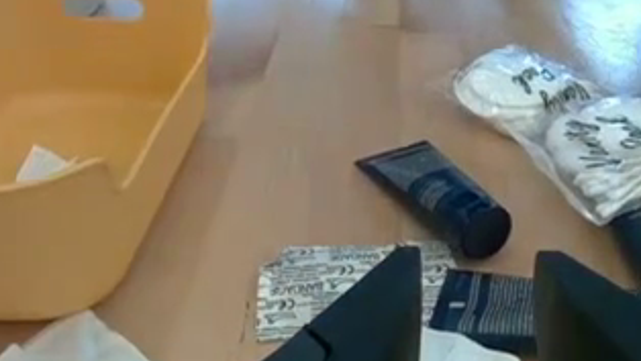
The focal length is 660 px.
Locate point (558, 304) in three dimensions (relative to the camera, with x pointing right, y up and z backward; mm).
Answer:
(33, -17, -87)

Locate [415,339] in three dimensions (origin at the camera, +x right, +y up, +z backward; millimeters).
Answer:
(13, -22, -91)

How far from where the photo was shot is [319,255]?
315mm

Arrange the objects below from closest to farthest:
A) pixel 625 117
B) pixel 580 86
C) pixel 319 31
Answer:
pixel 625 117 → pixel 580 86 → pixel 319 31

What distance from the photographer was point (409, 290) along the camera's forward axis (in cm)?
8.7

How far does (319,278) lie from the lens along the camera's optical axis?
0.30 metres

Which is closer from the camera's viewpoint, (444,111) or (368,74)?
(444,111)

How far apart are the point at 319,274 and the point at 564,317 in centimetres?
22.3

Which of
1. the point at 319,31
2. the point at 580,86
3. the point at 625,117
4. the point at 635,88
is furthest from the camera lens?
the point at 319,31

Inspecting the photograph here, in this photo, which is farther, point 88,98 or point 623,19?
point 623,19

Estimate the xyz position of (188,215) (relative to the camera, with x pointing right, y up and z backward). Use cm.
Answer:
(-6.4, -1.7, -34.4)

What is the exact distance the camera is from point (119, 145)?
0.39 metres

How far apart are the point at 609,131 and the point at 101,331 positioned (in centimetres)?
26.5

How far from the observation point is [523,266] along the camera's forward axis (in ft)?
0.99

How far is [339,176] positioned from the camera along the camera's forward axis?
36.6 centimetres

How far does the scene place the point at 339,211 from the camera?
0.34m

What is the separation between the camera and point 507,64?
1.335 ft

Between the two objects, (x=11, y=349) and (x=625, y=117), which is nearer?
(x=11, y=349)

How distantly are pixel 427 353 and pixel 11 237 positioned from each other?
0.16m

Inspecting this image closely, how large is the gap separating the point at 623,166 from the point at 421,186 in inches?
4.07

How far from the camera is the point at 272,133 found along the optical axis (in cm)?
40.3

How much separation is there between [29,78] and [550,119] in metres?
0.31

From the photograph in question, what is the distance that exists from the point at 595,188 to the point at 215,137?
21.7 cm
